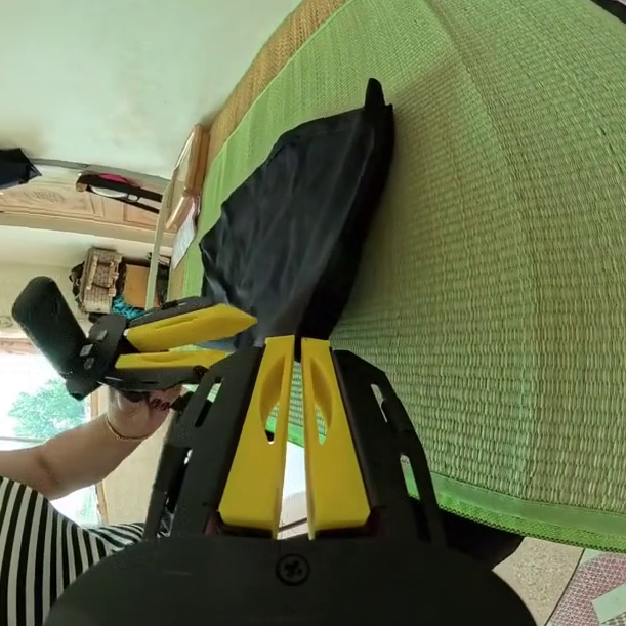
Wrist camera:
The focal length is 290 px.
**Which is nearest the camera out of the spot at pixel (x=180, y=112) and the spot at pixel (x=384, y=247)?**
the spot at pixel (x=384, y=247)

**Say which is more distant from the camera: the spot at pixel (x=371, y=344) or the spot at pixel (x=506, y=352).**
the spot at pixel (x=371, y=344)

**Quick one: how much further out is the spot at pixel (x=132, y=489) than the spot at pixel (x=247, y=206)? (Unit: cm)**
198.7 cm

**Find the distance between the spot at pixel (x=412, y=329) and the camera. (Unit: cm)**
24.0 cm

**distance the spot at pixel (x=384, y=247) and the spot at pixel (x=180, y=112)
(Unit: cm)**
119.0 cm

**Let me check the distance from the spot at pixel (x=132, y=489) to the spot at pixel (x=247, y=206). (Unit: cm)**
361.6 cm

